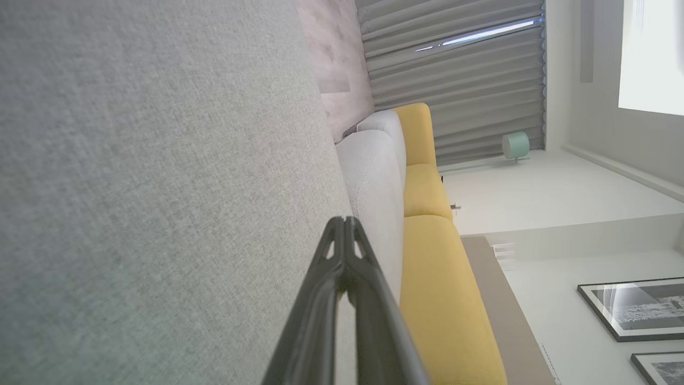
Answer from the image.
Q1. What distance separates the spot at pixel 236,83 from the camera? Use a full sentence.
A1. The camera is separated from the spot at pixel 236,83 by 17 cm.

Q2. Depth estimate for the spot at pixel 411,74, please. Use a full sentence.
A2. The spot at pixel 411,74 sits 324 cm from the camera.

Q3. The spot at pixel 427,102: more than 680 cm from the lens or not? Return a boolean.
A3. False

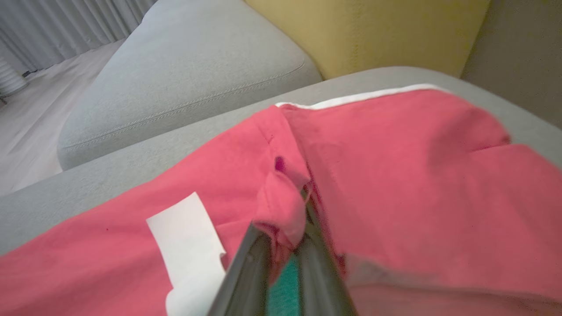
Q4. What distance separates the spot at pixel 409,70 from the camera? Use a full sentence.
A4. The camera is separated from the spot at pixel 409,70 by 30 cm.

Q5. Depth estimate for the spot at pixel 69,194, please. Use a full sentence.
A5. The spot at pixel 69,194 sits 21 cm from the camera.

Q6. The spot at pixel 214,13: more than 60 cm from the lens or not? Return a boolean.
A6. True

